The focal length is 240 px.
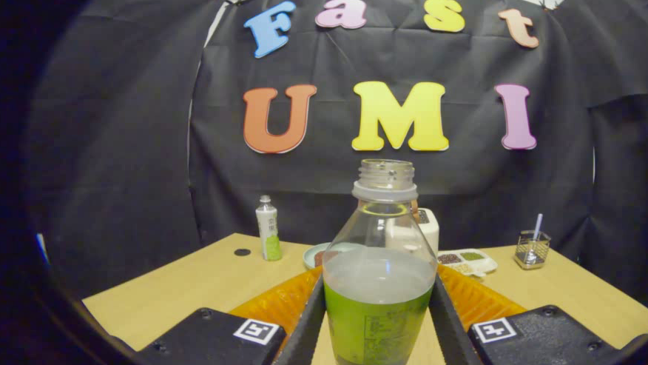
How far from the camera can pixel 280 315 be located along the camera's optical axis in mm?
90

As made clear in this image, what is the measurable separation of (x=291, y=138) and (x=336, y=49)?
0.464 metres

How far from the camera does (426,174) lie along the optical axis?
0.774 m

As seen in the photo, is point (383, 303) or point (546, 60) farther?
point (546, 60)

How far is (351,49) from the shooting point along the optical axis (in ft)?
2.748

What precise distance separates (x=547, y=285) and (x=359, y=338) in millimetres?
583

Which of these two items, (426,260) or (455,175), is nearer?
(426,260)

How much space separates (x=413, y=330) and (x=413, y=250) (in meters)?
0.059

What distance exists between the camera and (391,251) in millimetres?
99

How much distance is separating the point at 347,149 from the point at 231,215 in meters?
0.591

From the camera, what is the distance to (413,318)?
3.76 inches

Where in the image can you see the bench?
(196, 283)

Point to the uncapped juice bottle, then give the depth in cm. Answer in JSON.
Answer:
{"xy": [378, 290], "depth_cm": 9.2}

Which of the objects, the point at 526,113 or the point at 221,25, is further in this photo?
the point at 221,25

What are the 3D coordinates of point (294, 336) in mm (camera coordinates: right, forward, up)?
(-17, 74, -68)

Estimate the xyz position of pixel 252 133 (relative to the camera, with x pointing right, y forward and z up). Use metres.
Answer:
(-0.300, 0.930, 0.220)

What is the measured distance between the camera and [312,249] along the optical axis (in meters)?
0.721

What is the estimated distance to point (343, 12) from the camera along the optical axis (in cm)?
84.0

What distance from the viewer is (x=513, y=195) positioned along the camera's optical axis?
0.688 m
